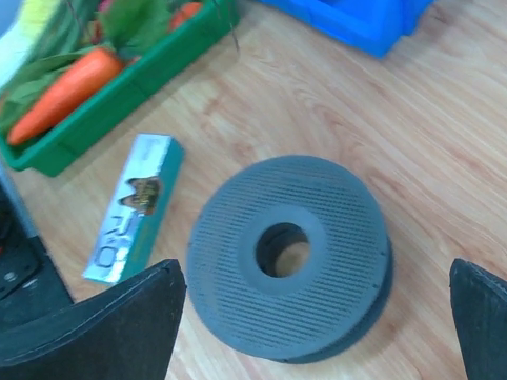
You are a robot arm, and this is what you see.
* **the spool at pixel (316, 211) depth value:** 43 centimeters.
